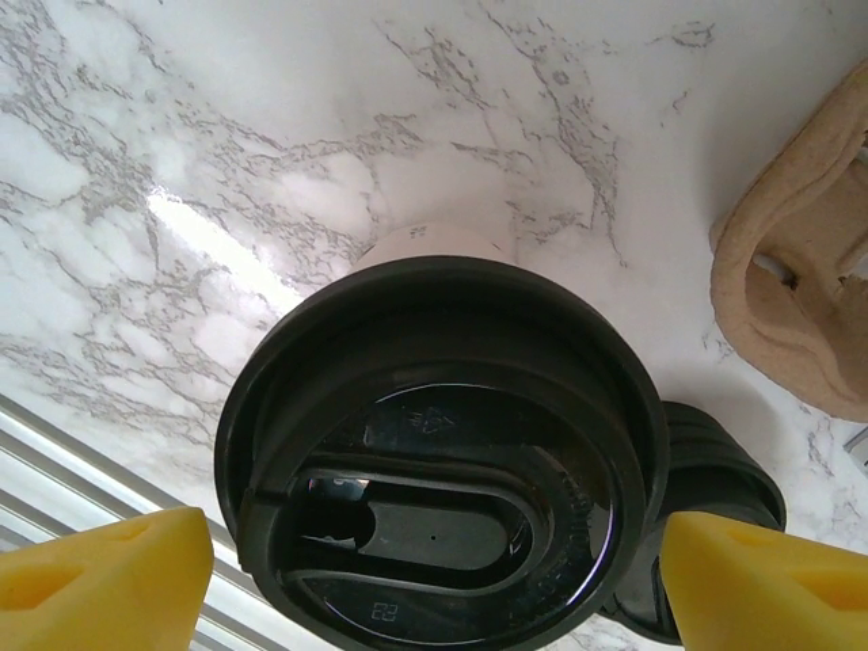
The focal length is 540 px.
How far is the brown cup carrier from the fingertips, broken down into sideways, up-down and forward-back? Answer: right by 0.129m, up by 0.018m, forward by 0.120m
